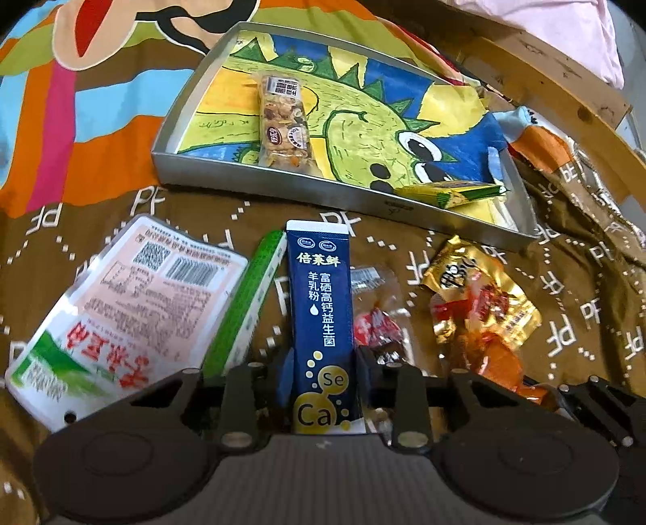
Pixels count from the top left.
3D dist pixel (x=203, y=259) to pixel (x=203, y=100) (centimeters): 17.0
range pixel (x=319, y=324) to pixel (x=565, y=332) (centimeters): 20.9
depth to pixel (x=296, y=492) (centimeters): 4.5
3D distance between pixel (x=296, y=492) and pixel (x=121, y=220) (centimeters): 21.1
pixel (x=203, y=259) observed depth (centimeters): 18.3
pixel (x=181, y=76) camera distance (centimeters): 21.4
